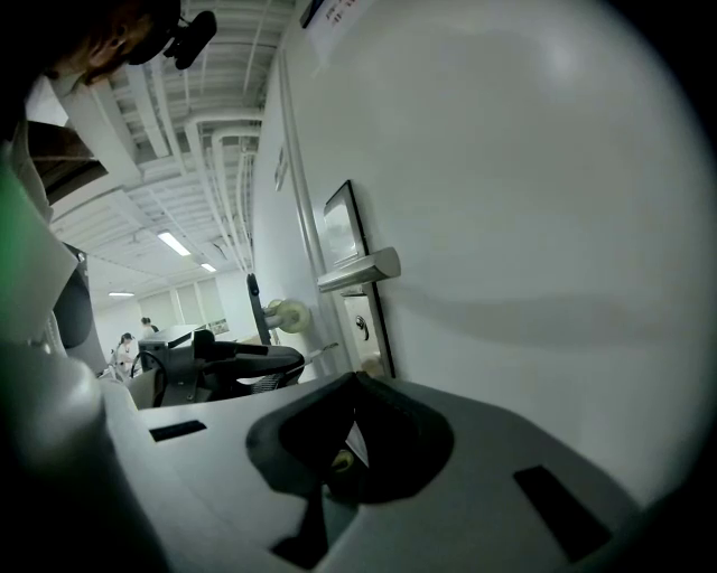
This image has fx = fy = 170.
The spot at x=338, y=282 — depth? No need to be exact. It's roughly 15 centimeters from the lens.
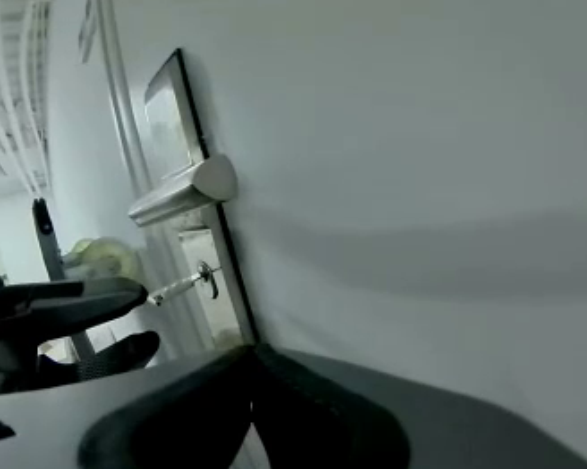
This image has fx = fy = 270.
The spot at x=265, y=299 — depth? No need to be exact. It's roughly 22 centimeters from the lens.
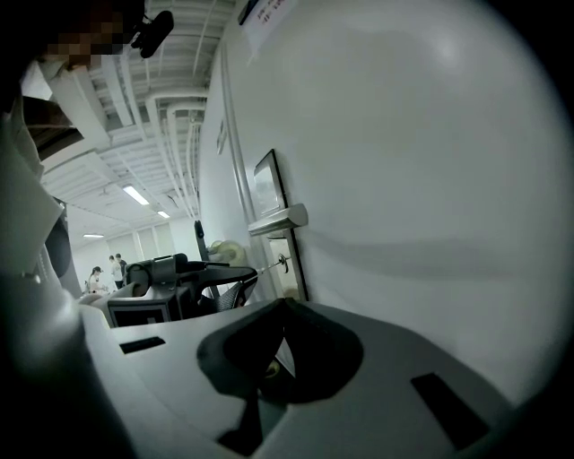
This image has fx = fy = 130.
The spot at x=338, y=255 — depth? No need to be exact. It's roughly 16 centimeters from the lens.
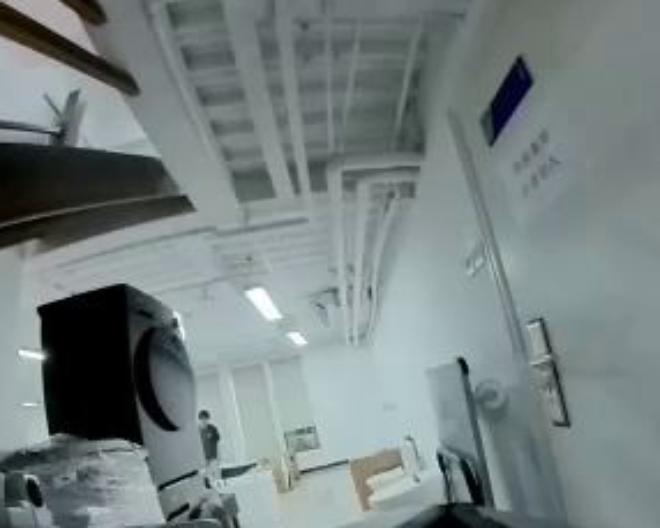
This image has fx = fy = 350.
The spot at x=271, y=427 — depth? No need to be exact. It's roughly 493 centimeters from the lens.
